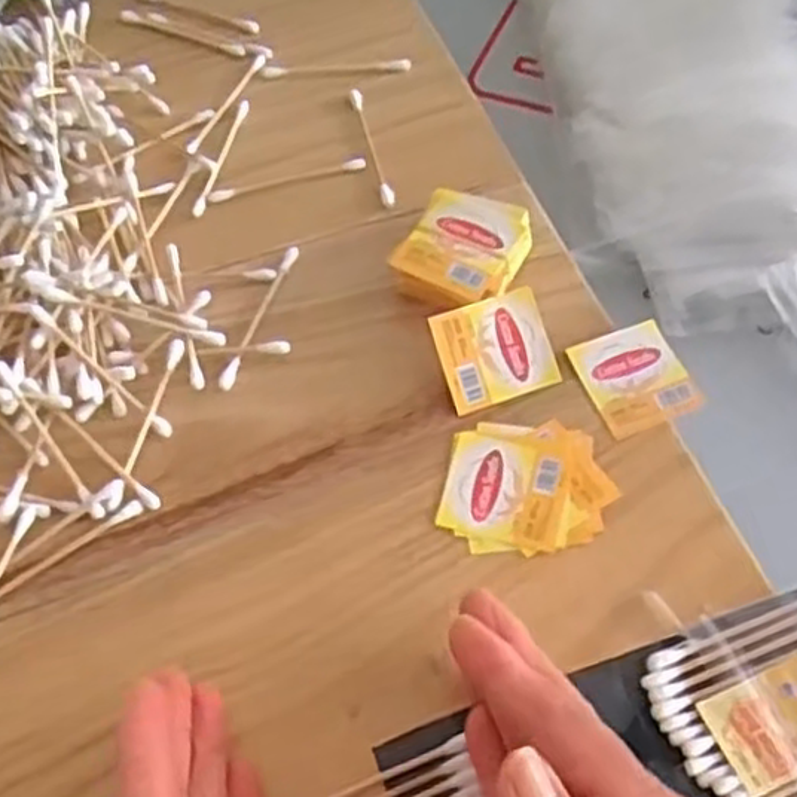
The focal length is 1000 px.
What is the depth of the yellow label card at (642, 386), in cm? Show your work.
Opposite edges: (613, 330), (662, 423)
Physical span ≈ 4.0 cm
Apparent span = sqrt((662 - 613)^2 + (423 - 330)^2) = 105 px
Depth = focal length * physical span / apparent span = 1000 * 4.0 / 105 = 38.1 cm
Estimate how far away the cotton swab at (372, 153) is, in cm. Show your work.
Opposite edges: (352, 88), (391, 208)
Physical span ≈ 5.7 cm
Apparent span = sqrt((391 - 352)^2 + (208 - 88)^2) = 126 px
Depth = focal length * physical span / apparent span = 1000 * 5.7 / 126 = 45.2 cm
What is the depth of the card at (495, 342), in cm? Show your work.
Opposite edges: (441, 368), (547, 333)
Physical span ≈ 4.3 cm
Apparent span = sqrt((547 - 441)^2 + (368 - 333)^2) = 112 px
Depth = focal length * physical span / apparent span = 1000 * 4.3 / 112 = 38.4 cm
